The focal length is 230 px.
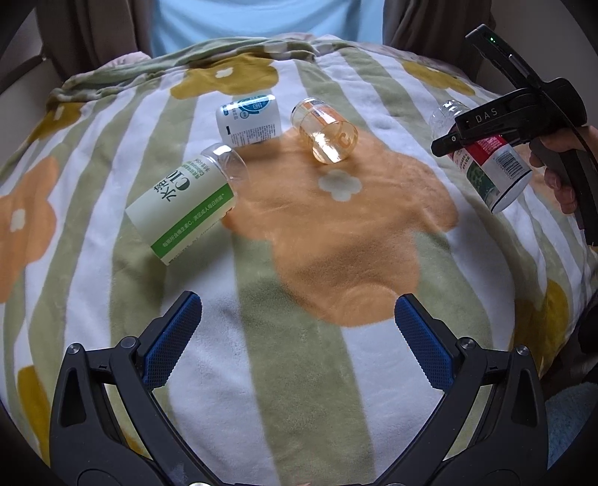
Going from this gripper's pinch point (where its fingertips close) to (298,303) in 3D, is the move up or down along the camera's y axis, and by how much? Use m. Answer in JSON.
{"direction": "down", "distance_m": 0.024}

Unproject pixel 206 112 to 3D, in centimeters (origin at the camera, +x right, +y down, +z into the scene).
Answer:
(-15.8, -19.8, 33.4)

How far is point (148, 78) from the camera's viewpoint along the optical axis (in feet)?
1.403

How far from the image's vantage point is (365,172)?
25.7 centimetres

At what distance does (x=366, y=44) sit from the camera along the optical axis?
0.663 meters

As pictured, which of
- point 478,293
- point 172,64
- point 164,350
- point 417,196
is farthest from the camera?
point 172,64

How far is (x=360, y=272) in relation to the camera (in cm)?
19.2

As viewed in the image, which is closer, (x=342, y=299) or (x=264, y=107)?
(x=342, y=299)

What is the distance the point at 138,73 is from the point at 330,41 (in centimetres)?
56.4

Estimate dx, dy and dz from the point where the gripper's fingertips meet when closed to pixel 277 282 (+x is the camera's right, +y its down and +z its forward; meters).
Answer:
(-0.017, 0.009, 0.052)

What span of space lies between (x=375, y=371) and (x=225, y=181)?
19.4cm

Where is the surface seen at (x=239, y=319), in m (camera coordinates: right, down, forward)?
(-0.046, 0.070, 0.164)

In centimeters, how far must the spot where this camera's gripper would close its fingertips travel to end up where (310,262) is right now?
6.5

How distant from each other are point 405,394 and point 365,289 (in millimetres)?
99

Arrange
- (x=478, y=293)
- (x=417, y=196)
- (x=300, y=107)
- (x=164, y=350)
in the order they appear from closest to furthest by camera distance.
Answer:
(x=164, y=350) < (x=478, y=293) < (x=417, y=196) < (x=300, y=107)

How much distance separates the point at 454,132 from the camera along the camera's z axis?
18.1cm

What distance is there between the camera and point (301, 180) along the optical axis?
9.88 inches

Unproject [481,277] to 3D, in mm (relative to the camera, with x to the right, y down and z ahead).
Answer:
(191, 51, 180)

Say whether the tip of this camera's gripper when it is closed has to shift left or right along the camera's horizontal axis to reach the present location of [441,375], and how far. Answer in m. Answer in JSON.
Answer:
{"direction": "right", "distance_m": 0.053}

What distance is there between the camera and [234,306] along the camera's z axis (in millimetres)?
169

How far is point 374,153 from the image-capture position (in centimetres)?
27.8

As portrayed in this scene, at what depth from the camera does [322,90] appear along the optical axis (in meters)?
0.387

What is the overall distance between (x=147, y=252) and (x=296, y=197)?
6.44 inches

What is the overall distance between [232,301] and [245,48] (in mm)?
601

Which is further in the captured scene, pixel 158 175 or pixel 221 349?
pixel 158 175

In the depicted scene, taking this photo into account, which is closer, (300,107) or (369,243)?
(369,243)

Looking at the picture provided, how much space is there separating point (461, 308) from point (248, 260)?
20.1 cm
